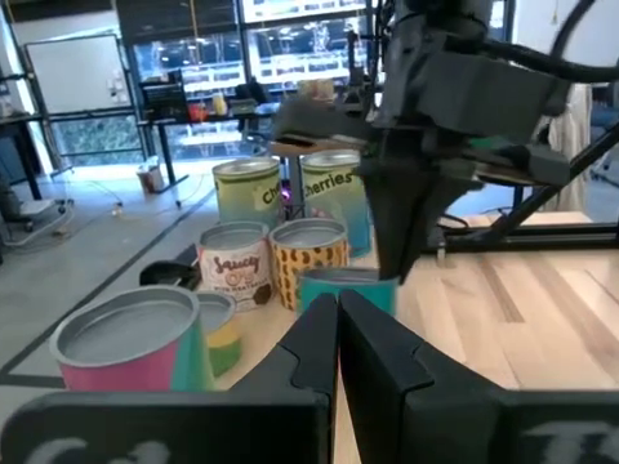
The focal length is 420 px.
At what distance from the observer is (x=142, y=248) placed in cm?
308.3

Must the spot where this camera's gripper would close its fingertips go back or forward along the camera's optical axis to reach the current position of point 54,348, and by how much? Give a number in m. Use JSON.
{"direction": "forward", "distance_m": 0.053}

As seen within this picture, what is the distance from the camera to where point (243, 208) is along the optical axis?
39.6 cm

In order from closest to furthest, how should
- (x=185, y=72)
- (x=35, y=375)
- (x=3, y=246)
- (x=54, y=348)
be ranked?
1. (x=54, y=348)
2. (x=35, y=375)
3. (x=3, y=246)
4. (x=185, y=72)

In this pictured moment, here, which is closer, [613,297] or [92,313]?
[92,313]

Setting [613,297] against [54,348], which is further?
[613,297]

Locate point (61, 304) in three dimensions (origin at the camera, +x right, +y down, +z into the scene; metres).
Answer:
(-1.458, 0.428, 2.382)

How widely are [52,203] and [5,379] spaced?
2.516 meters

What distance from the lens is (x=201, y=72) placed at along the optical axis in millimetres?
4470

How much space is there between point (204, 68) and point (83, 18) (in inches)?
58.04

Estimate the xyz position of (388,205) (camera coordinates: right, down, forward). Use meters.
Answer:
(0.049, -0.016, 0.261)

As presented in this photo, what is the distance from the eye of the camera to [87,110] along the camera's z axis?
4.789 meters

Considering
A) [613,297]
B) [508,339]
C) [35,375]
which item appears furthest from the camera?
[35,375]

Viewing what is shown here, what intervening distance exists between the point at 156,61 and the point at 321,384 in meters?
5.077

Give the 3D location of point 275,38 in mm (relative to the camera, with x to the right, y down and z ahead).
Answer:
(-358, -2009, 4317)

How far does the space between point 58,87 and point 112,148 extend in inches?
35.07

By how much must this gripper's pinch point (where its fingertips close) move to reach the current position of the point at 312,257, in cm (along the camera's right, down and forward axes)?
(-0.4, -0.1, 20.6)

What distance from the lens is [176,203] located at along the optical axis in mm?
4052

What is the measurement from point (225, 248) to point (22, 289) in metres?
2.908

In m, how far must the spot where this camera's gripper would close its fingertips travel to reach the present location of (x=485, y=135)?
0.144

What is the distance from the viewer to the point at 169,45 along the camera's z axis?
4416 mm

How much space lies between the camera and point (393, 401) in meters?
0.063

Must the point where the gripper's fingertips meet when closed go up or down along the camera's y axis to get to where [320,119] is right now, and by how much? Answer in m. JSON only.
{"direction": "up", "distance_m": 0.084}

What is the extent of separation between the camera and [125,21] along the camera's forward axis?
14.403ft

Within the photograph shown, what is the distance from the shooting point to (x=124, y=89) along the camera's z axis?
4701 mm

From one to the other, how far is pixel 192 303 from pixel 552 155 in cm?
23.3
